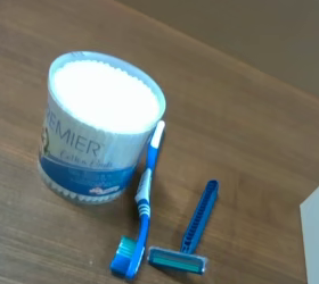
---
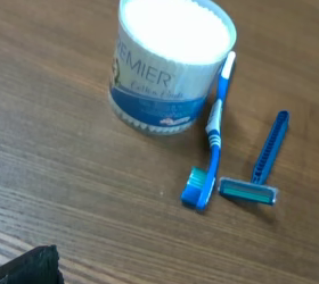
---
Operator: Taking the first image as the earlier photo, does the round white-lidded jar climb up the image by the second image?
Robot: yes
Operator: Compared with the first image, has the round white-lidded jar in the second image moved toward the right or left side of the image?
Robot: right
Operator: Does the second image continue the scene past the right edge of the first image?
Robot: no
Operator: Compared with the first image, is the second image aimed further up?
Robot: no
